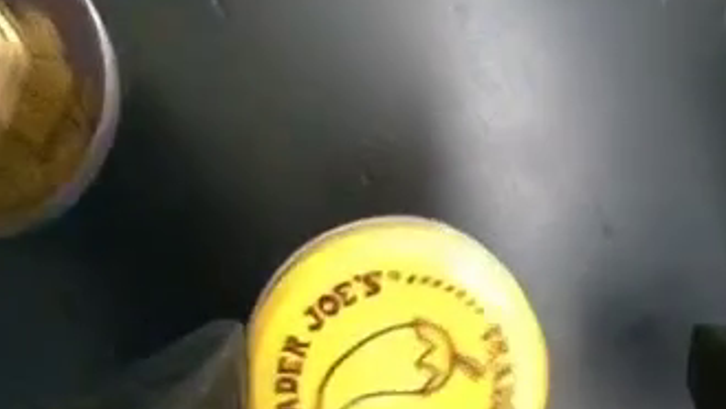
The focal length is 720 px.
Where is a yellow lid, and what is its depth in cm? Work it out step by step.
Pixel: (399, 350)
Endpoints: (249, 372), (546, 372)
Size in pixels = 546 - 249 = 297 px
Actual size ≈ 4.6 cm
Depth = focal length * actual size / size in pixels = 720 * 4.6 / 297 = 11.2 cm
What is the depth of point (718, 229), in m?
0.129
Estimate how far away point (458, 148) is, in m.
0.126
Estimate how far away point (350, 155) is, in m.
0.125
